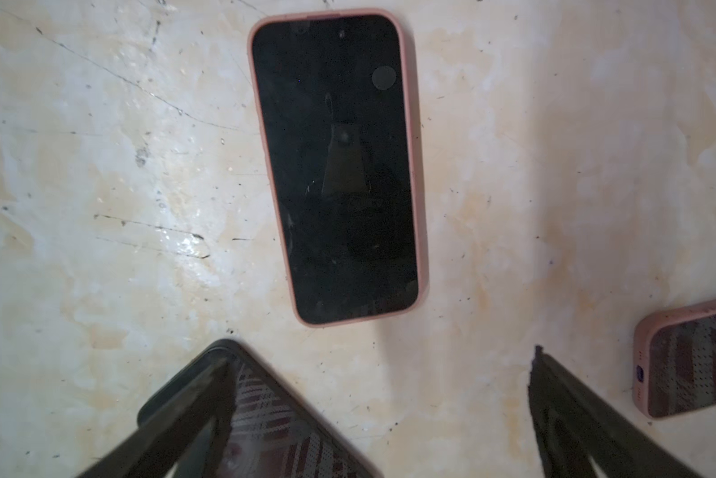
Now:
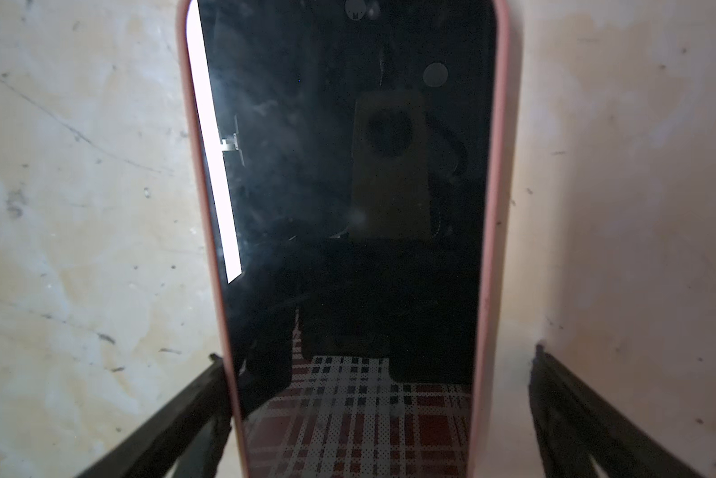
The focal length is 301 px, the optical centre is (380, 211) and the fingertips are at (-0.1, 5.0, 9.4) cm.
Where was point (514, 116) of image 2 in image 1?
[416, 80]
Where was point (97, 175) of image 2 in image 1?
[192, 134]
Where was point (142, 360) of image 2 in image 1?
[221, 248]
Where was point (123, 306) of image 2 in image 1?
[208, 214]
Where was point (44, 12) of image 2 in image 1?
[162, 45]
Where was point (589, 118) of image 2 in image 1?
[452, 78]
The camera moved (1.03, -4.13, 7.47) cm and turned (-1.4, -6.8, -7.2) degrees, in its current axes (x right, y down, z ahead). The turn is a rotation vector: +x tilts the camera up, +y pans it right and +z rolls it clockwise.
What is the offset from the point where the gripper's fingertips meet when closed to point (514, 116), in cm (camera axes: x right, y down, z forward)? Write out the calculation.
Same point in image 1: (416, 80)
Lens distortion: small
With the camera's turn undone = (416, 80) rotated by (1.4, 6.8, 7.2) degrees = (471, 76)
Disparity in x = 471 - 514 = -43 px
Pixels from centre = 471 - 380 = 91 px
Depth = (focal length * move right - pixels from centre * move ahead) / disparity = (301 * 1.03 - 91 * 7.47) / (-43) = (310.03 - 679.77) / (-43) = -369.74 / (-43) = 8.6 cm
Right of the camera ≈ 3.8 cm
Down from the camera ≈ -2.5 cm
Offset = (right, down, depth) - fingertips = (3.8, -2.5, 8.6) - (-0.1, 5.0, 9.4) = (3.9, -7.5, -0.8) cm
Would closing now pinch that exact spot? no
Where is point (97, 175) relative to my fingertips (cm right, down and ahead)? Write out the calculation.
Same point in image 1: (192, 134)
Lens distortion: small
With the camera's turn undone = (192, 134) rotated by (1.4, 6.8, 7.2) degrees = (248, 111)
Disparity in x = 248 - 97 = 151 px
Pixels from centre = 248 - 380 = -132 px
Depth = (focal length * move right - pixels from centre * move ahead) / disparity = (301 * 1.03 - (-132) * 7.47) / 151 = (310.03 - (-986.04)) / 151 = 1296.07 / 151 = 8.6 cm
Right of the camera ≈ -8.2 cm
Down from the camera ≈ -0.9 cm
Offset = (right, down, depth) - fingertips = (-8.2, -0.9, 8.6) - (-0.1, 5.0, 9.4) = (-8.1, -5.9, -0.8) cm
Would closing now pinch that exact spot? no
